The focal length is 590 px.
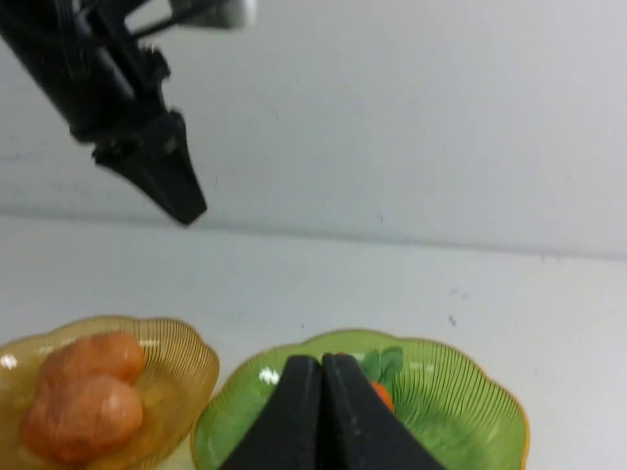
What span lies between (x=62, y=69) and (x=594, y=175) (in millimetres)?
641

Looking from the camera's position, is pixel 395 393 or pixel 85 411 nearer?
pixel 85 411

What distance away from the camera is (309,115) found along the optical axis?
2.701 ft

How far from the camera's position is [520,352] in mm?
592

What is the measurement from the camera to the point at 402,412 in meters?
0.516

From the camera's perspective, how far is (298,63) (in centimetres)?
79.4

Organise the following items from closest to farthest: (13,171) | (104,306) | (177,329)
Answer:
1. (177,329)
2. (104,306)
3. (13,171)

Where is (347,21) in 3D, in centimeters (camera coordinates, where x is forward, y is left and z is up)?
(75.3, -4.3, 26.8)

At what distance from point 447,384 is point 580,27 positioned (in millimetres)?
443

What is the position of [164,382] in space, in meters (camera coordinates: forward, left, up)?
(0.562, 0.143, -0.141)

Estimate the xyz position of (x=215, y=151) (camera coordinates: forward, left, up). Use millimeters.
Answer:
(889, 148, 126)

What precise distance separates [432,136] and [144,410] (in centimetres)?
49.4

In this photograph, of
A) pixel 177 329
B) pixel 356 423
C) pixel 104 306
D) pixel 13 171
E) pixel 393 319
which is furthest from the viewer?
pixel 13 171

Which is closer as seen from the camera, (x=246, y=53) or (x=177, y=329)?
(x=177, y=329)

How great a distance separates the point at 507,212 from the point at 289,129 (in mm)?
320

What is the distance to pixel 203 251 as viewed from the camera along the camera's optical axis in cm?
88.2

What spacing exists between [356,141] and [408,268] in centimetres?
19.0

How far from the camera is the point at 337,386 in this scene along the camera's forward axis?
99 mm

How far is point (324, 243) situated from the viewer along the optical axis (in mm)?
876

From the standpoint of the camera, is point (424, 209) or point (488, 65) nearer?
point (488, 65)

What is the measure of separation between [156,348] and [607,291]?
1.667 ft

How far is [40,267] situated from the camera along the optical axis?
862mm

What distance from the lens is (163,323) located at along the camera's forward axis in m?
0.600
